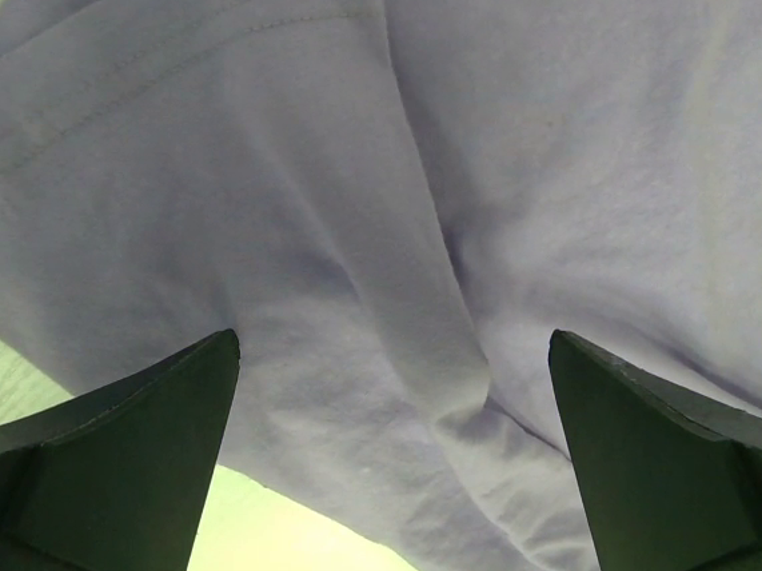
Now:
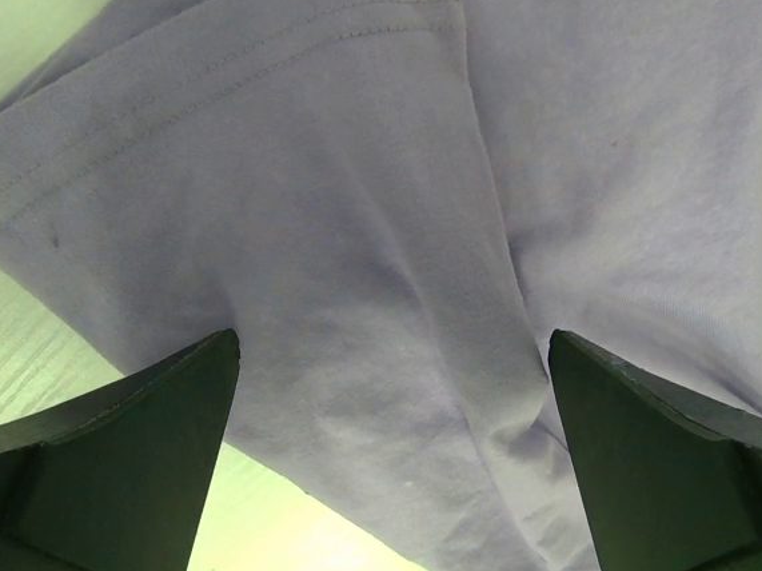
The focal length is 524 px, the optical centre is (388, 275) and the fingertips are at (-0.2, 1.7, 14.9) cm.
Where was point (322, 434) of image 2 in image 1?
[274, 428]
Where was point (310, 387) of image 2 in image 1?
[258, 384]
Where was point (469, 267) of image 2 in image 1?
[400, 258]
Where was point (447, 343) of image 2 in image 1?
[386, 333]
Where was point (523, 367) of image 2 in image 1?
[463, 354]
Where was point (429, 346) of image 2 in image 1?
[373, 335]
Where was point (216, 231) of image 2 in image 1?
[144, 234]
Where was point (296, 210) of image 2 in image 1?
[227, 207]
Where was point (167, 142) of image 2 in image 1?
[81, 145]
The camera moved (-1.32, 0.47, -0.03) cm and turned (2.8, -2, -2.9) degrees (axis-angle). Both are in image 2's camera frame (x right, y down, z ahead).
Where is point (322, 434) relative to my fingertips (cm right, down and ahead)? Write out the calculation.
Same point in image 1: (274, 428)
Lens distortion: small
Corrected for the turn = (274, 428) rotated by (-2.8, 2, 2.9) degrees = (283, 449)
Disparity in x = 283 - 322 = -39 px
Pixels from centre = 283 - 388 = -105 px
Depth = (focal length * move right - pixels from centre * move ahead) / disparity = (524 * (-1.32) - (-105) * (-0.03)) / (-39) = (-691.68 - 3.15) / (-39) = -694.83 / (-39) = 17.8 cm
Right of the camera = (x - centre x) * depth / focal length = (322 - 388) * 17.8 / 524 = -2.2 cm
Down from the camera = (y - centre y) * depth / focal length = (434 - 275) * 17.8 / 524 = 5.4 cm
From the fingertips = (right, down, depth) - fingertips = (-2.2, 5.4, 17.8) - (-0.2, 1.7, 14.9) = (-2.0, 3.7, 2.9) cm
Would the fingertips close on that exact spot? no
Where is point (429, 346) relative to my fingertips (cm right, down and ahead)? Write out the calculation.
Same point in image 1: (373, 335)
Lens distortion: small
Corrected for the turn = (373, 335) rotated by (-2.8, 2, 2.9) degrees = (388, 361)
Disparity in x = 388 - 429 = -41 px
Pixels from centre = 388 - 388 = 0 px
Depth = (focal length * move right - pixels from centre * move ahead) / disparity = (524 * (-1.32) - 0 * (-0.03)) / (-41) = (-691.68 - 0) / (-41) = -691.68 / (-41) = 16.9 cm
Right of the camera = (x - centre x) * depth / focal length = (429 - 388) * 16.9 / 524 = 1.3 cm
Down from the camera = (y - centre y) * depth / focal length = (346 - 275) * 16.9 / 524 = 2.3 cm
From the fingertips = (right, down, depth) - fingertips = (1.3, 2.3, 16.9) - (-0.2, 1.7, 14.9) = (1.5, 0.6, 2.0) cm
Would the fingertips close on that exact spot? no
